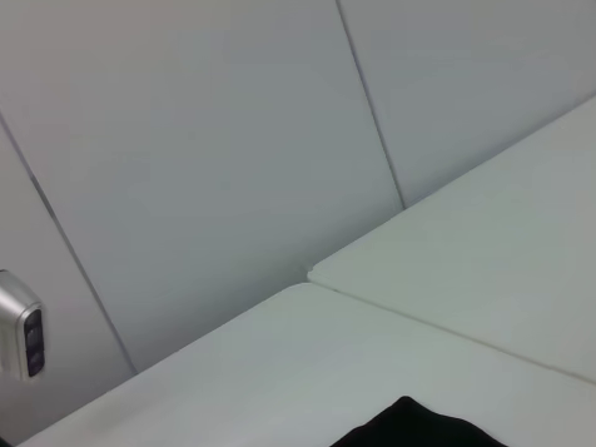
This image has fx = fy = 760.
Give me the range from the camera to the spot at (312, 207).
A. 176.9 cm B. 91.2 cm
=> B
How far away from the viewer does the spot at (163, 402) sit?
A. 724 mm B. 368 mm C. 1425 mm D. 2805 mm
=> A
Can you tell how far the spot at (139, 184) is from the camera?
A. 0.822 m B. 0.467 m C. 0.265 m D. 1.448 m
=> A
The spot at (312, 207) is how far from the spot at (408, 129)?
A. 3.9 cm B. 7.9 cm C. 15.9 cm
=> C
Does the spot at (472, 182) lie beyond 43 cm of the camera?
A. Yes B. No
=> A
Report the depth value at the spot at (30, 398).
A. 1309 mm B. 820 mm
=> B
